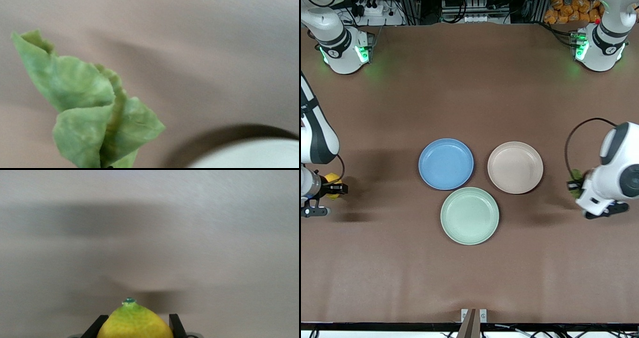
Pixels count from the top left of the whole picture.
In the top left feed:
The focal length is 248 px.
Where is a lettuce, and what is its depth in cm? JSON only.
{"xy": [90, 111], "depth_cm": 12.5}
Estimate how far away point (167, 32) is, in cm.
21.5
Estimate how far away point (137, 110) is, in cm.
14.1
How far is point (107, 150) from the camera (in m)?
0.143
